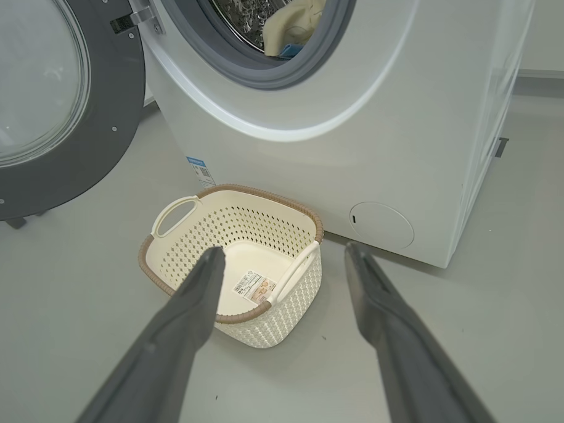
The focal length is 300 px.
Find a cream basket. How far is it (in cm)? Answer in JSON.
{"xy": [296, 290], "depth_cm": 45.2}
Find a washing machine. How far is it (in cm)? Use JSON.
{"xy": [386, 116], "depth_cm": 37.3}
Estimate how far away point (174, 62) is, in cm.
54.7
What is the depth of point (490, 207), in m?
0.62
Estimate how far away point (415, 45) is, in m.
0.30
